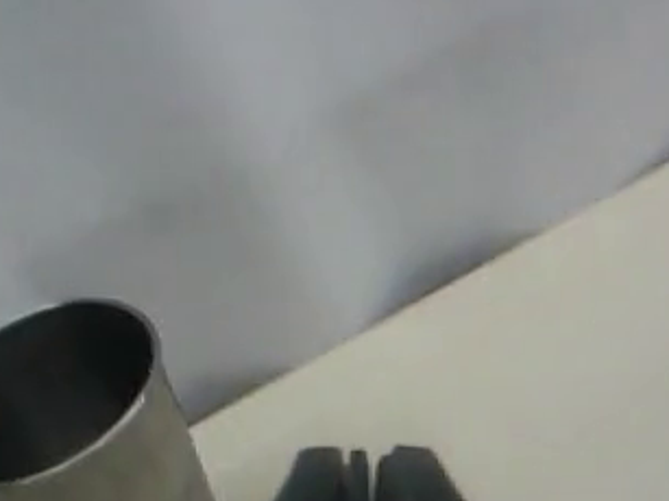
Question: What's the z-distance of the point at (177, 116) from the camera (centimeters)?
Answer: The point at (177, 116) sits about 48.1 centimeters away.

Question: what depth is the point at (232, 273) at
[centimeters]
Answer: About 53.6 centimeters.

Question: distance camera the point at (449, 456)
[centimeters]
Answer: Around 50.9 centimeters.

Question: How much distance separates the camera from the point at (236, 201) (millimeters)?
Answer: That's 517 millimeters.

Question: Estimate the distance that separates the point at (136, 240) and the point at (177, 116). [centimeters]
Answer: Roughly 6.3 centimeters.

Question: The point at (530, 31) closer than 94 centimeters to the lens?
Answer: Yep

